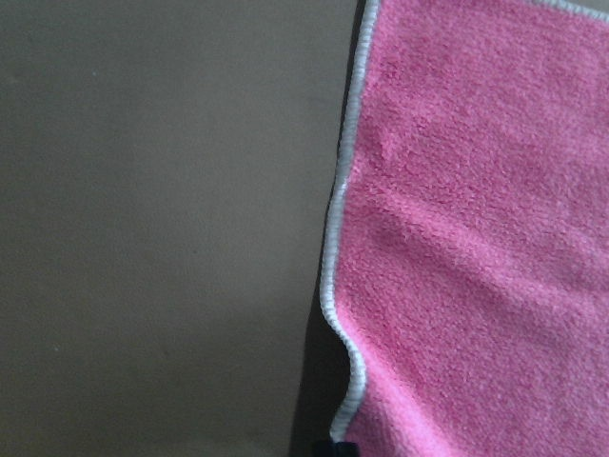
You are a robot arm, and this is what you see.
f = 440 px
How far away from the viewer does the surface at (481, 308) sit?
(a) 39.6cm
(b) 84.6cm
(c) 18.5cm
(c) 18.5cm
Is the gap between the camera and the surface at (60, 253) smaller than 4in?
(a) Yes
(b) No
(b) No
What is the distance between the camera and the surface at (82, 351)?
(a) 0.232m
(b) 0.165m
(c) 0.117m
(b) 0.165m
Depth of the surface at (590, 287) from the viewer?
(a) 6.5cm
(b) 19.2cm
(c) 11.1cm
(b) 19.2cm
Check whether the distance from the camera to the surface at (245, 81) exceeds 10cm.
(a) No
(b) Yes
(b) Yes
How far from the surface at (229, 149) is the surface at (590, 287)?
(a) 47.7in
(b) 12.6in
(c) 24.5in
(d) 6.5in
(d) 6.5in
